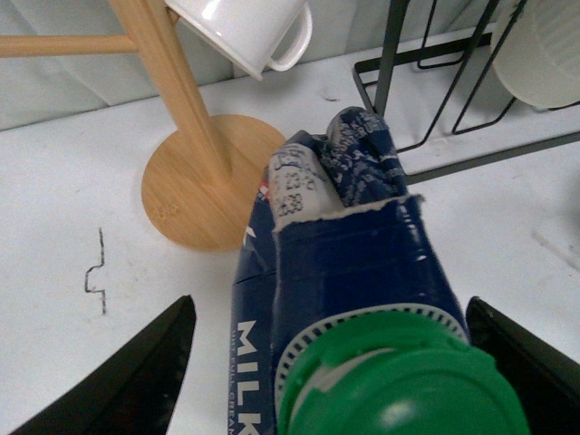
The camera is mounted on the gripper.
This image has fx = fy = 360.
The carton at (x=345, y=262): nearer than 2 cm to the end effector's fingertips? No
